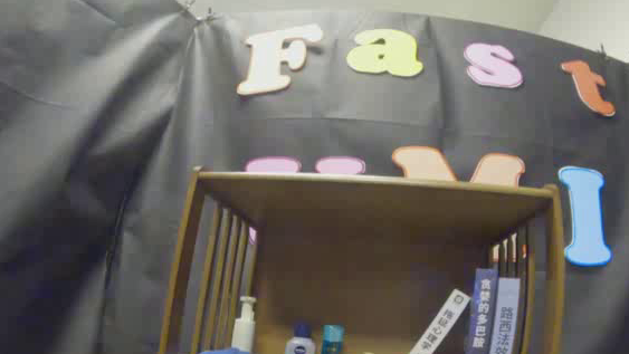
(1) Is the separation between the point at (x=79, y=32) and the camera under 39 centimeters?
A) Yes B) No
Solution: B
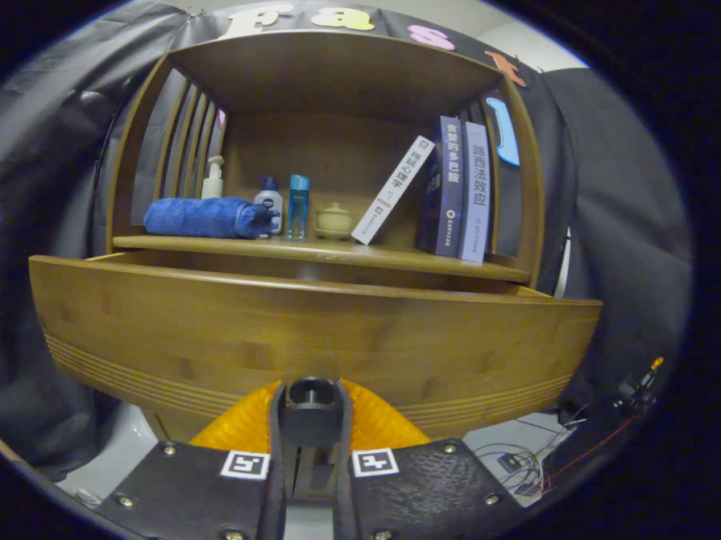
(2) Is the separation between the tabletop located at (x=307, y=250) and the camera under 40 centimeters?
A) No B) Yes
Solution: B
